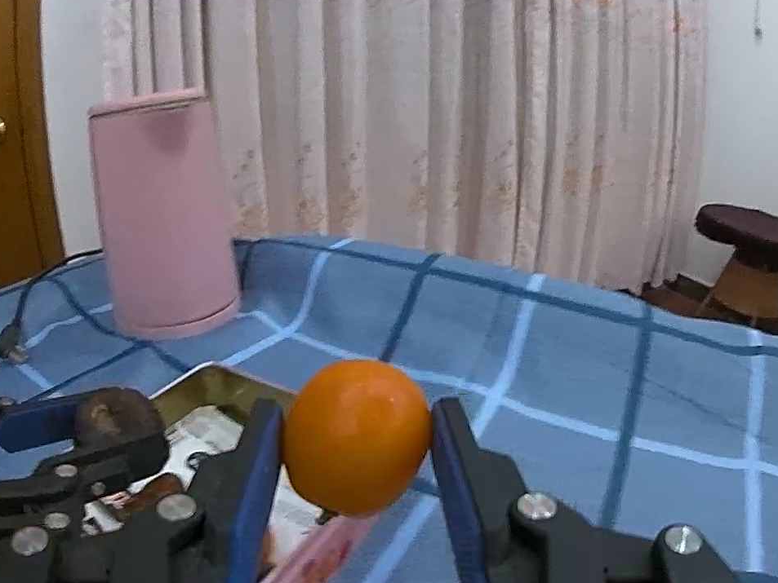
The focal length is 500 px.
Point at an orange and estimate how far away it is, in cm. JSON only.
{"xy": [356, 437], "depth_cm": 10.6}
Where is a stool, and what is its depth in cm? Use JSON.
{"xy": [773, 246], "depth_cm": 138.1}
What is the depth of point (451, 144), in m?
1.346
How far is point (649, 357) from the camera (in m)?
0.339
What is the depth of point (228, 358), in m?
0.419
